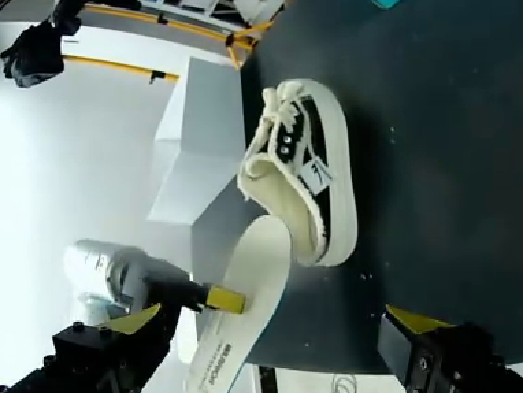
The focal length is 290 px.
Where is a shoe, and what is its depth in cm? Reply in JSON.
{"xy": [296, 174], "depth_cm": 29.7}
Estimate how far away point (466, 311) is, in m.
0.196
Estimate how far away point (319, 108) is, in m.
0.340
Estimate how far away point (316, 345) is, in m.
0.347
